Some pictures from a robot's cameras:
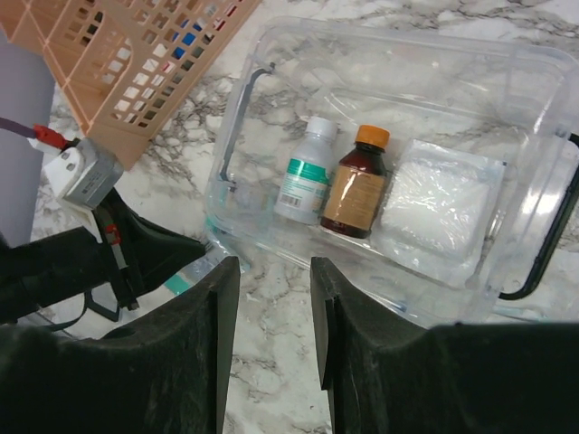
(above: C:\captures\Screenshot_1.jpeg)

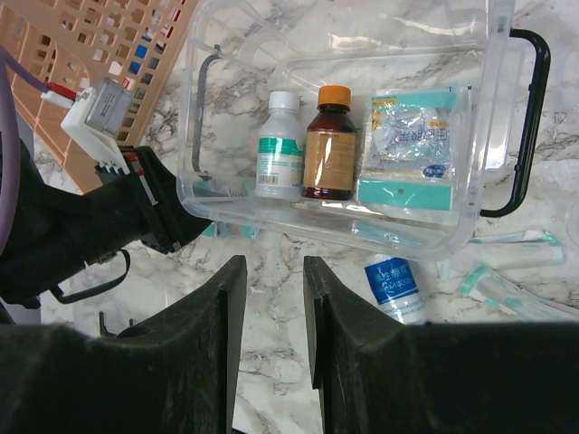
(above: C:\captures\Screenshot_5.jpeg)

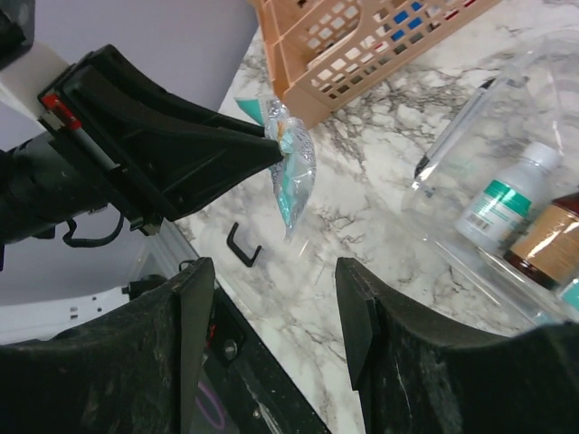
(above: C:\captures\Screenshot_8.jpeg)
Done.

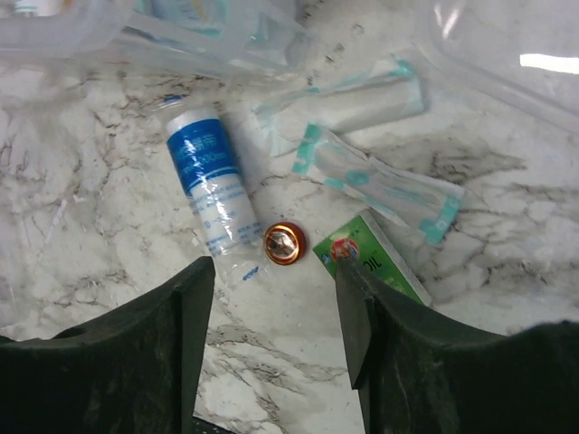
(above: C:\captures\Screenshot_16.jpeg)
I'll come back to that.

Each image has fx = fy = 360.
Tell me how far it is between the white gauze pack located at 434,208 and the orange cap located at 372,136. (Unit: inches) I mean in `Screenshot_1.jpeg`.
3.2
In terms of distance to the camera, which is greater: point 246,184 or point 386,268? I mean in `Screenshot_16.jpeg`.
point 246,184
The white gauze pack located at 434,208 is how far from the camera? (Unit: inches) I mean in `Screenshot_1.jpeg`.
11.9
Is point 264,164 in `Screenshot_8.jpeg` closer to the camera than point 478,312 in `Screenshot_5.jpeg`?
Yes
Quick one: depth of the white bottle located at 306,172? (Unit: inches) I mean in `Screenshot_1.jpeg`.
13.0
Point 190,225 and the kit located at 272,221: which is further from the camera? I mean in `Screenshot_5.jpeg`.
point 190,225
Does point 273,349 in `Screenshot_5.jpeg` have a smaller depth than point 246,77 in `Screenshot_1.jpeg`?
No
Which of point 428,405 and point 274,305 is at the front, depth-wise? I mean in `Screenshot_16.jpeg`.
point 428,405
